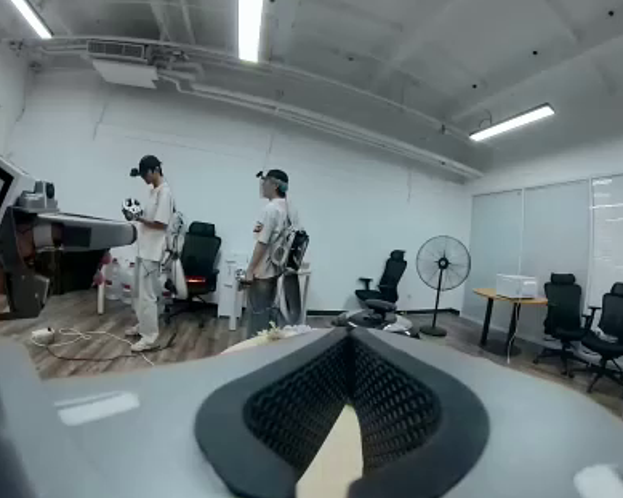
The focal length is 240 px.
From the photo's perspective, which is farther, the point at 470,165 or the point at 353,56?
the point at 470,165

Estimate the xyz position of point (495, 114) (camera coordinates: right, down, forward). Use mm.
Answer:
(3168, -2309, 3041)

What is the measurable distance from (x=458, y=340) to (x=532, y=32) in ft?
14.000

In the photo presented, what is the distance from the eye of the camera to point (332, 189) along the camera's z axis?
379.3cm

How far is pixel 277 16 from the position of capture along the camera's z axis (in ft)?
7.299

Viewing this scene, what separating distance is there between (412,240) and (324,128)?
2.517 m

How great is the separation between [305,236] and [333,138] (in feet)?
7.825

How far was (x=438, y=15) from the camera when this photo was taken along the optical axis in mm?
1690

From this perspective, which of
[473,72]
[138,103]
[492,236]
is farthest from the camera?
[492,236]

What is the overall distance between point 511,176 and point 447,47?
260.0 cm

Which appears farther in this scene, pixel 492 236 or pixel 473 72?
pixel 492 236

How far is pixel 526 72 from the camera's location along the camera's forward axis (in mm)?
1945

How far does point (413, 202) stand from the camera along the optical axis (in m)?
4.151

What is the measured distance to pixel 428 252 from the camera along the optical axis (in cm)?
354.6

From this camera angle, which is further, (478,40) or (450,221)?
(450,221)

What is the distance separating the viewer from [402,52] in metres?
2.453

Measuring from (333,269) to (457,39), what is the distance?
3.819 metres

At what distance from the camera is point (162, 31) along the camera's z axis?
84.28 inches

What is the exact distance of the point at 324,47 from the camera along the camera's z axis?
2804 mm

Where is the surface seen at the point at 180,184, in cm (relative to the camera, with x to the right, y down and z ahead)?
(-191.1, -86.7, 327.6)

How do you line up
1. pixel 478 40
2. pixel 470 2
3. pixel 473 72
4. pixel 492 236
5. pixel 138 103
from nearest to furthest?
pixel 470 2, pixel 478 40, pixel 473 72, pixel 138 103, pixel 492 236

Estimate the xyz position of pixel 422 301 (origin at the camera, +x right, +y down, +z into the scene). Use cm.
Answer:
(208.0, 106.3, 431.6)

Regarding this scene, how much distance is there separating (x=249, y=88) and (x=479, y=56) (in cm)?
348.1
